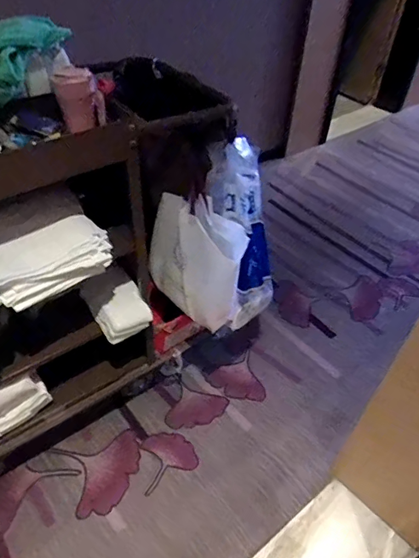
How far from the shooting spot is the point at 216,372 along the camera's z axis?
1728 millimetres

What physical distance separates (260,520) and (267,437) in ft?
0.962

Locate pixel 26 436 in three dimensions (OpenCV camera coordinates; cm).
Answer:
(-58.4, 50.2, 132.8)

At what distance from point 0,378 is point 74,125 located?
0.709m

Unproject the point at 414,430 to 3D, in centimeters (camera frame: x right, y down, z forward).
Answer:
(53.3, 39.3, 110.4)

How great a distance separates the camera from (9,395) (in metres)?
1.201

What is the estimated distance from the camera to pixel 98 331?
4.240ft

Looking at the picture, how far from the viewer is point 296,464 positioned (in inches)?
57.75

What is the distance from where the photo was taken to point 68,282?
1.010m

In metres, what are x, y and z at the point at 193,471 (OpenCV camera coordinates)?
(-0.054, 0.656, 1.420)

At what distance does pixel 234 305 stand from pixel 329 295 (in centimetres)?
92.2

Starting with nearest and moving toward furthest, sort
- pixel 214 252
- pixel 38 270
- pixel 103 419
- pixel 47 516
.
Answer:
pixel 38 270, pixel 214 252, pixel 47 516, pixel 103 419

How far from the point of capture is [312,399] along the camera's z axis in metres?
1.653

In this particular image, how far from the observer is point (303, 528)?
4.346ft

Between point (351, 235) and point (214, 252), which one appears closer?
point (214, 252)

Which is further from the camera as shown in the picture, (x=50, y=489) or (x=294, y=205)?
(x=294, y=205)

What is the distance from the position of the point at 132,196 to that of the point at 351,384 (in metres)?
1.154

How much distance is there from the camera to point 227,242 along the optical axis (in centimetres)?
114.8

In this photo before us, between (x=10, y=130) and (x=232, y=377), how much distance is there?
117.4cm

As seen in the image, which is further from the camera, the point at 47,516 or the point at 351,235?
the point at 351,235

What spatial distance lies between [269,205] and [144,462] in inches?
62.98

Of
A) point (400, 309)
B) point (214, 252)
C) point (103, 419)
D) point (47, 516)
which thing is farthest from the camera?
point (400, 309)

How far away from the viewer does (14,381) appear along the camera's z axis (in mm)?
1202
